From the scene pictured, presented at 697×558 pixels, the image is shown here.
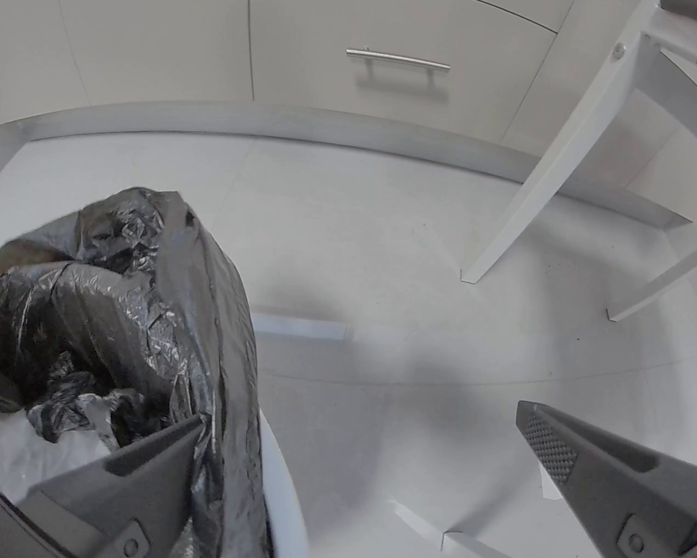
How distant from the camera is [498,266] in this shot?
0.451 m

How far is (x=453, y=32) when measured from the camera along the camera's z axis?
0.307m

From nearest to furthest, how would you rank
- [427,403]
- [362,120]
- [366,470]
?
[366,470] → [427,403] → [362,120]

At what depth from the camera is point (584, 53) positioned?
0.274 meters

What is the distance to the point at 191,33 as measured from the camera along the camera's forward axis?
0.324m

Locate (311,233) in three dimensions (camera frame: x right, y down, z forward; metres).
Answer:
(-0.058, -0.070, 0.443)

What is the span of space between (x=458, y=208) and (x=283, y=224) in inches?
12.87

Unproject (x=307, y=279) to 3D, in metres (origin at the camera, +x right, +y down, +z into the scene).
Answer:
(-0.058, 0.001, 0.402)

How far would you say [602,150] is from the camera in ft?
1.365

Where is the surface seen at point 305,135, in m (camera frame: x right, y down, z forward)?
(-0.094, -0.295, 0.548)

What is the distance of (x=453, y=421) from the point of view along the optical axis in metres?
0.320

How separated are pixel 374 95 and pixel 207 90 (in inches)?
11.56

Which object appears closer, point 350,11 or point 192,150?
point 350,11

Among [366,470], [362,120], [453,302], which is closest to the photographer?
[366,470]

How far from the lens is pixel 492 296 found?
41.9 cm

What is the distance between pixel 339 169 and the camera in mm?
528

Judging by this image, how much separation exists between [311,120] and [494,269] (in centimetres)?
43.4

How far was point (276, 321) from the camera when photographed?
14.40 inches

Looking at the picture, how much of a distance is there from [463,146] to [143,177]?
638 mm

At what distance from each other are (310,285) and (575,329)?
1.492 ft

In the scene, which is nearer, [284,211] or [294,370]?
[294,370]

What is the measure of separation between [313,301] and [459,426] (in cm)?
24.9

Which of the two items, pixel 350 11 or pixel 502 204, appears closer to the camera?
pixel 350 11
